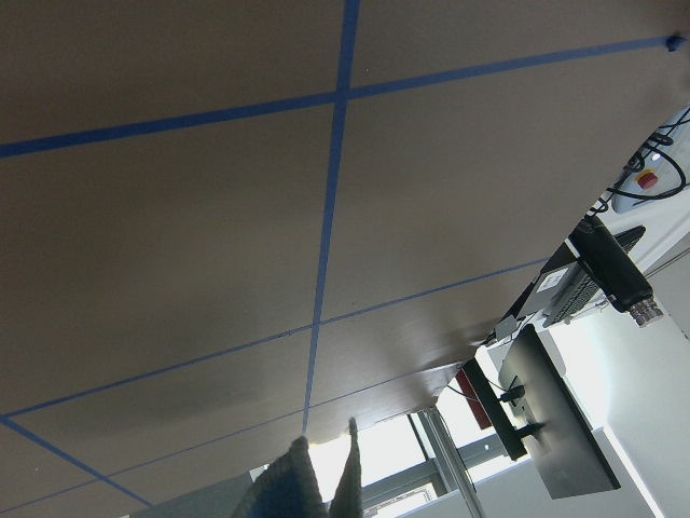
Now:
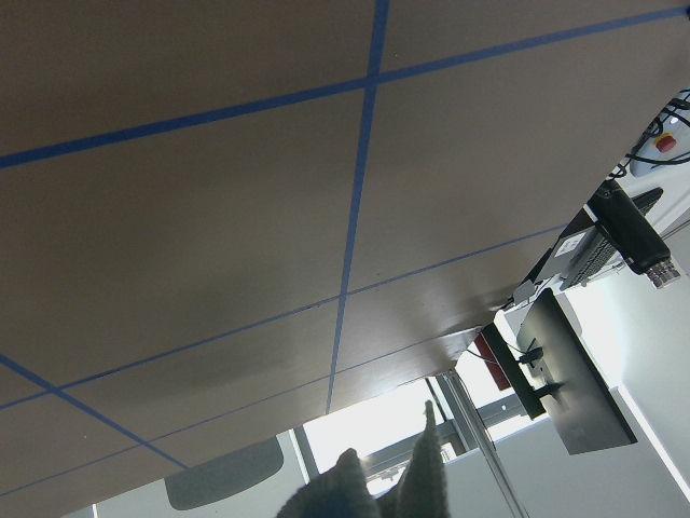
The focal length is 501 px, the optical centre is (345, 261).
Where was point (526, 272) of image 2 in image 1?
[508, 306]
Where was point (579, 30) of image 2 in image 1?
[557, 55]
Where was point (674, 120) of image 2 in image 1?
[656, 156]
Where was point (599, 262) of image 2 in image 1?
[583, 300]
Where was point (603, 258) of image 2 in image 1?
[586, 295]
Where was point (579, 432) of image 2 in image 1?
[561, 475]
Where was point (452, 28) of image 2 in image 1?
[425, 45]
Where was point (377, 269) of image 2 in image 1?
[352, 297]
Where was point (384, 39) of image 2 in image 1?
[354, 52]
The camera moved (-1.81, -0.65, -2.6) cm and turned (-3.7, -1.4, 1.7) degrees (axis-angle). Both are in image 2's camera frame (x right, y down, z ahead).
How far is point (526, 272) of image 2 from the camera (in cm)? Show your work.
Same point in image 1: (508, 306)
Lens distortion: small
With the camera's turn undone = (508, 306) rotated by (3.7, 1.4, -1.7) degrees = (522, 269)
Parallax in x = 522 - 526 = -4 px, too small to triangulate
Depth by eye ~ 97.2 cm
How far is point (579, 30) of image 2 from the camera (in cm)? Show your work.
Same point in image 1: (557, 55)
Lens distortion: small
With the camera's turn undone = (557, 55) rotated by (3.7, 1.4, -1.7) degrees = (571, 7)
Parallax in y = 7 - 30 = -23 px
Pixels from centre = 7 - 261 = -254 px
Depth = (focal length * move down - pixels from centre * move ahead) / parallax = (501 * (-0.65) - (-254) * (-2.6)) / (-23) = (-325.65 - 660.4) / (-23) = -986.05 / (-23) = 42.9 cm
